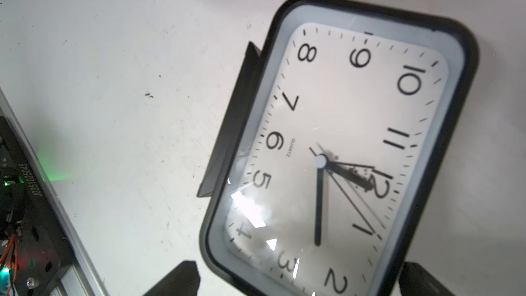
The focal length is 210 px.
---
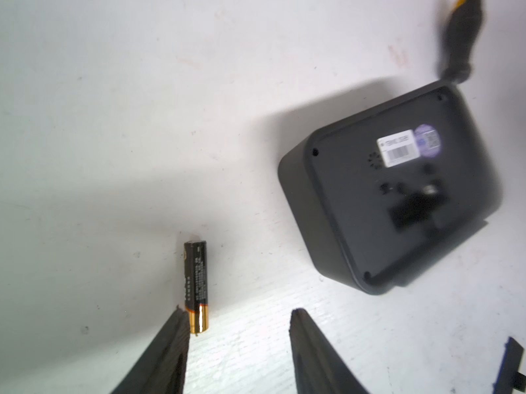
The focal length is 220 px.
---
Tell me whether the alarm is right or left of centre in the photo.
Right.

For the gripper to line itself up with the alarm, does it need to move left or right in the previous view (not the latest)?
Right.

